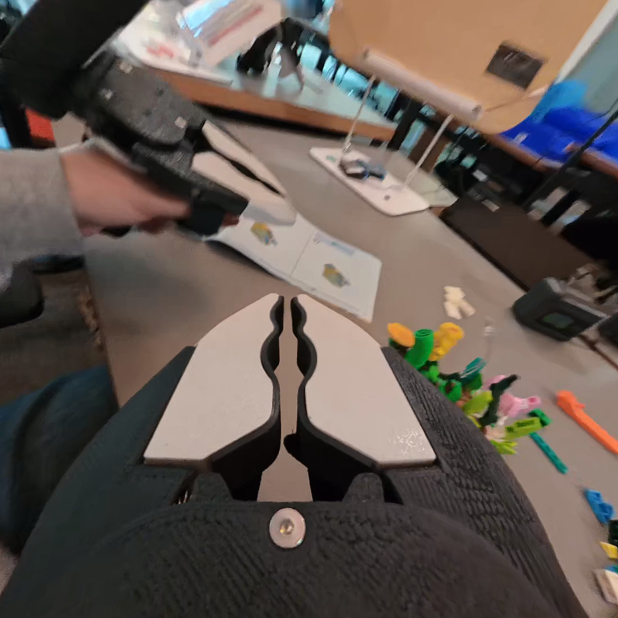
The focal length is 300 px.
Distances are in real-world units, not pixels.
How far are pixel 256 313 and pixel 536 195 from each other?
6.011 ft

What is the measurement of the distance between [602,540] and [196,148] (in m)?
0.425

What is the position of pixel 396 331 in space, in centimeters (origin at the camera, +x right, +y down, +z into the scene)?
(7.8, 2.0, 28.0)

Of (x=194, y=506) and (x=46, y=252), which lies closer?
(x=194, y=506)

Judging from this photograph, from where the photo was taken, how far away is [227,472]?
2.57 inches

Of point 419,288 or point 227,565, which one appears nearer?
point 227,565

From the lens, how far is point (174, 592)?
41 mm

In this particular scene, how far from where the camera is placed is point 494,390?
24.7 cm

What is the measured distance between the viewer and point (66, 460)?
0.239 meters

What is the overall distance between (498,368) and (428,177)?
23.62 inches

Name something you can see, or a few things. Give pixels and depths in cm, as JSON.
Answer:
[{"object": "booklet", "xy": [336, 268], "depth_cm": 37.0}]

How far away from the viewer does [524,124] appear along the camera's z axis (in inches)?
63.96

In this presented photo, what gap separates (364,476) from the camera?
60 millimetres

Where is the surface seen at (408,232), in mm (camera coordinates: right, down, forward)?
(162, -126, 520)

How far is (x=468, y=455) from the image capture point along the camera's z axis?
6.6 centimetres

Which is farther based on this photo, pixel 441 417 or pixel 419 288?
pixel 419 288

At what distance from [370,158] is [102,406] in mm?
718

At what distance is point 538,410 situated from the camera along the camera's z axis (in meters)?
0.317
